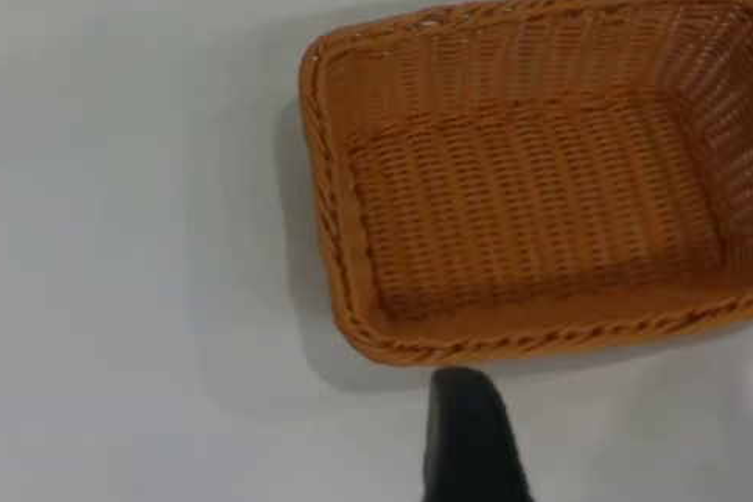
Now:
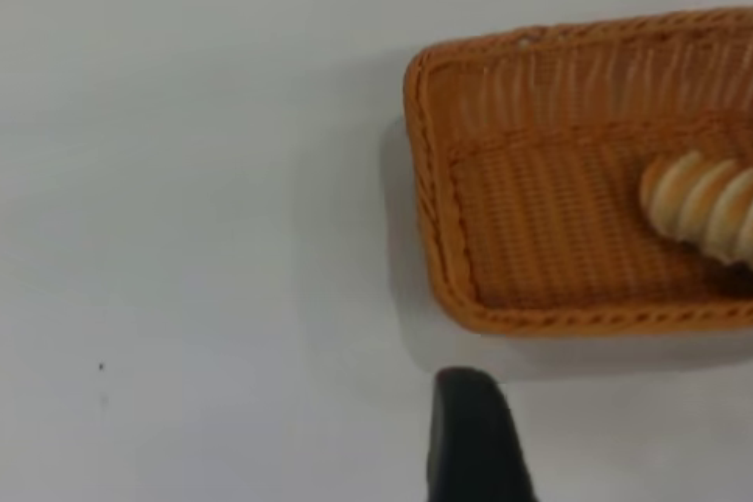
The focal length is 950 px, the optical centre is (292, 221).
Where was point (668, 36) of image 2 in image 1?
[577, 12]
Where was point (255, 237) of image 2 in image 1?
[141, 240]
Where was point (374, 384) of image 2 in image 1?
[275, 400]
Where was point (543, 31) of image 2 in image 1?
[448, 11]
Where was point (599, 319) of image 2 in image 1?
[507, 341]
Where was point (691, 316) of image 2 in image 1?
[601, 331]
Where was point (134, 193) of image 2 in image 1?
[1, 194]
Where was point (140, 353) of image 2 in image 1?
[18, 379]
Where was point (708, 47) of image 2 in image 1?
[619, 22]
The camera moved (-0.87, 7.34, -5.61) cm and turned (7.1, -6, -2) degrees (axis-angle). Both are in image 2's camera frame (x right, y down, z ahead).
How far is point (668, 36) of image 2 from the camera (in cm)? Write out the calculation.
In image 1: (577, 12)
Lens distortion: small
With the camera's turn undone = (577, 12) rotated by (-7.1, 6, 2) degrees = (688, 139)
Disparity in y = 139 - 36 = 103 px
Pixels from centre = 139 - 221 = -82 px
Depth = (focal length * move down - pixels from centre * move ahead) / disparity = (950 * 7.34 - (-82) * (-5.61)) / 103 = (6973 - 460.02) / 103 = 6512.98 / 103 = 63.2 cm
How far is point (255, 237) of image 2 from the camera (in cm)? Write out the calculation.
In image 1: (141, 240)
Lens distortion: small
With the camera's turn undone = (141, 240) rotated by (-7.1, 6, 2) degrees = (238, 354)
Disparity in y = 354 - 237 = 117 px
Pixels from centre = 354 - 221 = 133 px
Depth = (focal length * move down - pixels from centre * move ahead) / disparity = (950 * 7.34 - 133 * (-5.61)) / 117 = (6973 - (-746.13)) / 117 = 7719.13 / 117 = 66.0 cm
